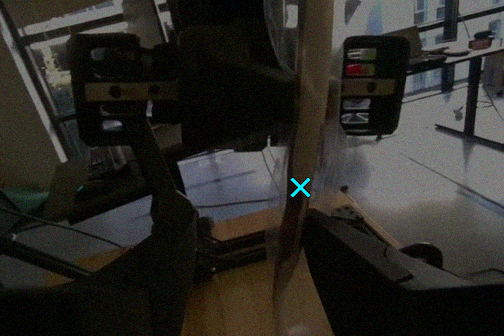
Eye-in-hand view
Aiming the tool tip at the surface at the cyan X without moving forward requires 1.3 cm right and 1.6 cm up.
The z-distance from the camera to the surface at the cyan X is 9.6 cm.
